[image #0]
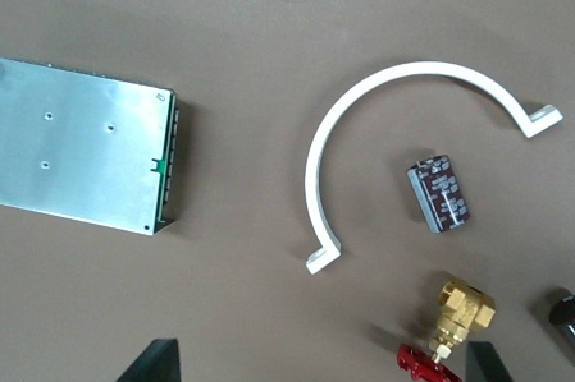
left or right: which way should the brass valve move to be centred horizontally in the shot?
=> left
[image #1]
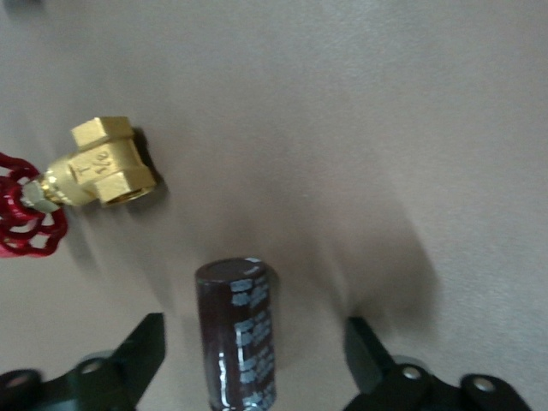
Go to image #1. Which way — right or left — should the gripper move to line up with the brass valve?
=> left
